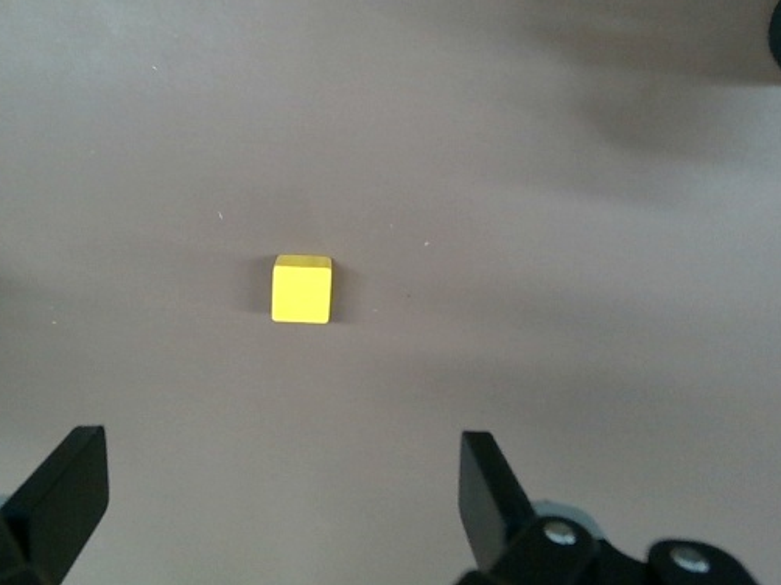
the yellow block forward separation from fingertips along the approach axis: 35.0 centimetres
